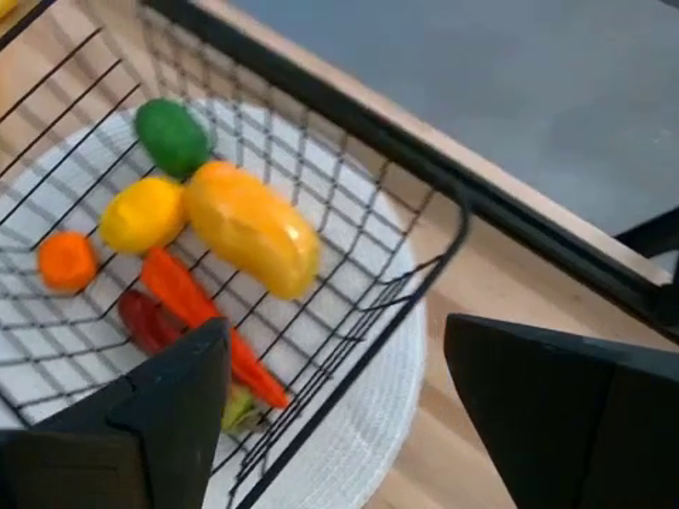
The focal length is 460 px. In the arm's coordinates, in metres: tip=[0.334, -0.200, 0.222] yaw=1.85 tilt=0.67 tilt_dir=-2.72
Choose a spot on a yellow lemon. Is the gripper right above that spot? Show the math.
Yellow lemon: pixel (143, 212)
Where the gripper would land: (346, 377)
Offset right in the picture ≈ -0.140 m
Offset up in the picture ≈ 0.111 m
Picture right, in the arm's axes = (cos(yaw), sin(yaw)) = (cos(1.85), sin(1.85)) = (-0.276, 0.961)
Picture up, in the arm's axes = (-sin(yaw), cos(yaw)) = (-0.961, -0.276)
Move = offset right × picture right + offset up × picture up = -0.140 × (-0.276, 0.961) + 0.111 × (-0.961, -0.276) = (-0.068, -0.165) m
Goal = tip + move = (0.334, -0.200) + (-0.068, -0.165) = (0.266, -0.365) m
Length of the move = √((-0.068)² + (-0.165)²) = 0.178 m
Lined up (within 0.02 m)? 0.178 ≥ 0.02, so no
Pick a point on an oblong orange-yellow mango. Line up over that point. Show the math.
Oblong orange-yellow mango: pixel (249, 228)
Where the gripper would land: (346, 377)
Offset right in the picture ≈ -0.061 m
Offset up in the picture ≈ 0.093 m
Picture right, in the arm's axes = (cos(yaw), sin(yaw)) = (cos(1.85), sin(1.85)) = (-0.276, 0.961)
Picture up, in the arm's axes = (-sin(yaw), cos(yaw)) = (-0.961, -0.276)
Move = offset right × picture right + offset up × picture up = -0.061 × (-0.276, 0.961) + 0.093 × (-0.961, -0.276) = (-0.073, -0.084) m
Goal = tip + move = (0.334, -0.200) + (-0.073, -0.084) = (0.261, -0.284) m
Length of the move = √((-0.073)² + (-0.084)²) = 0.111 m
Lined up before the move (within 0.02 m)? 0.111 ≥ 0.02, so no
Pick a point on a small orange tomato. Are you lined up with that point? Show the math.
Small orange tomato: pixel (65, 262)
Where the gripper would land: (346, 377)
Offset right in the picture ≈ -0.202 m
Offset up in the picture ≈ 0.080 m
Picture right, in the arm's axes = (cos(yaw), sin(yaw)) = (cos(1.85), sin(1.85)) = (-0.276, 0.961)
Picture up, in the arm's axes = (-sin(yaw), cos(yaw)) = (-0.961, -0.276)
Move = offset right × picture right + offset up × picture up = -0.202 × (-0.276, 0.961) + 0.080 × (-0.961, -0.276) = (-0.021, -0.216) m
Goal = tip + move = (0.334, -0.200) + (-0.021, -0.216) = (0.313, -0.416) m
Length of the move = √((-0.021)² + (-0.216)²) = 0.217 m
Lined up (within 0.02 m)? 0.217 ≥ 0.02, so no
